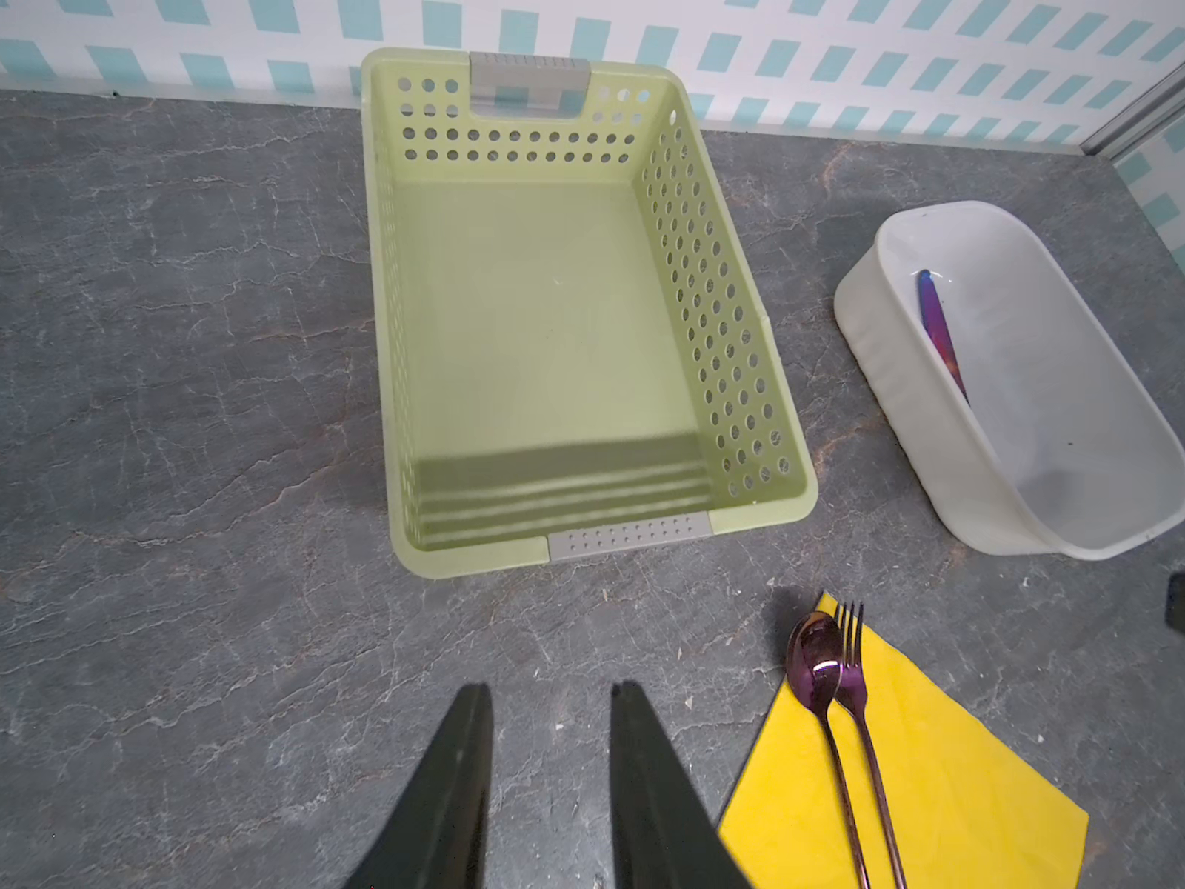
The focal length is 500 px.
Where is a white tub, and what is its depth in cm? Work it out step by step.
Location: (867, 324)
Edge pixels: (906, 454), (1101, 325)
Apparent span = sqrt((1101 - 906)^2 + (454 - 325)^2) = 234 px
Real span ≈ 16.6 cm
Distance = focal length * real span / apparent span = 500 * 16.6 / 234 = 35.5 cm
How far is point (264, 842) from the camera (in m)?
0.231
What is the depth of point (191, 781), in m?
0.234
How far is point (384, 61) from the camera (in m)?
0.299
